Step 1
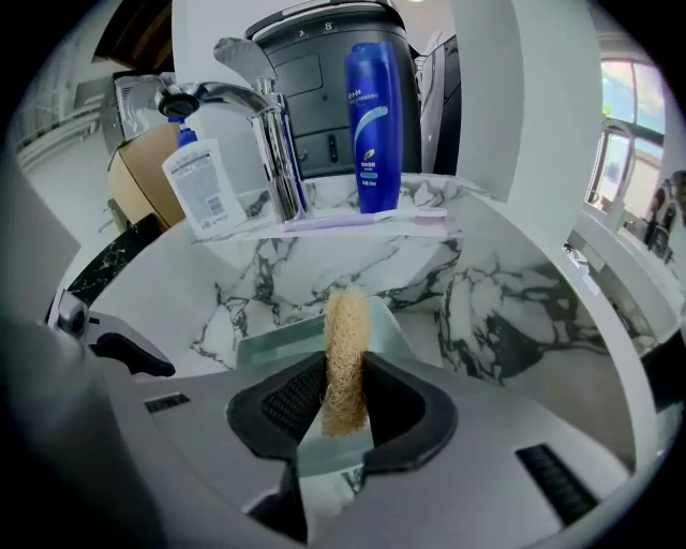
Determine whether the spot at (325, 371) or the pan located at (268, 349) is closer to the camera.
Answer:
The spot at (325, 371), I think.
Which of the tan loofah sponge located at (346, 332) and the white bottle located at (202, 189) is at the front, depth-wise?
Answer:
The tan loofah sponge, I think.
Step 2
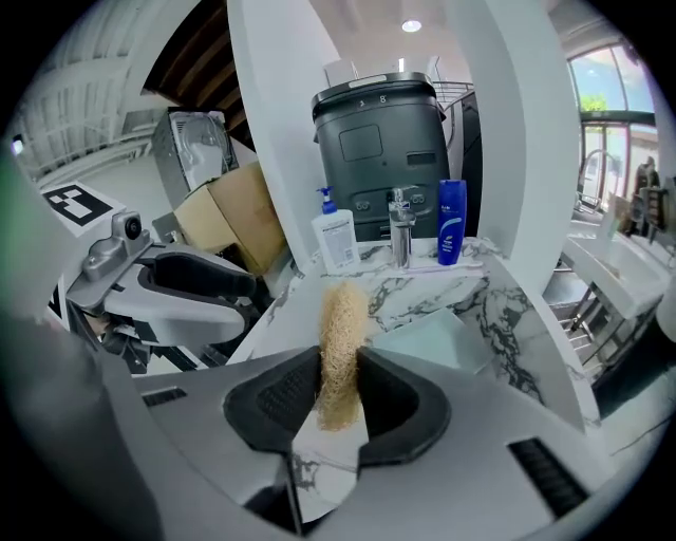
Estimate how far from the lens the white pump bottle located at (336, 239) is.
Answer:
Estimated at 0.341 metres.
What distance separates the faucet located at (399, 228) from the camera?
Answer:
About 0.300 metres from the camera.
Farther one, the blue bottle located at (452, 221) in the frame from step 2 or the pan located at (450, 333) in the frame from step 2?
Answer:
the pan
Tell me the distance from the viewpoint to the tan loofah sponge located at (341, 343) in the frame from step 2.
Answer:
About 0.099 metres.
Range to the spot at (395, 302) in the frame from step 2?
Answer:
Depth: 0.369 metres.
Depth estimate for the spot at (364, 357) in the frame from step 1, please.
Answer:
Looks like 0.096 metres.
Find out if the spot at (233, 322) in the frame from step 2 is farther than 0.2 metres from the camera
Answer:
no
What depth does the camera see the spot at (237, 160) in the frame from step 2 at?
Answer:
About 1.194 metres.
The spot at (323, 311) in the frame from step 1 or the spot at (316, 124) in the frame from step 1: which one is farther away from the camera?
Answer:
the spot at (316, 124) in the frame from step 1
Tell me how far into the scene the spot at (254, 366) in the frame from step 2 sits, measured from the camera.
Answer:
Roughly 0.067 metres from the viewpoint.
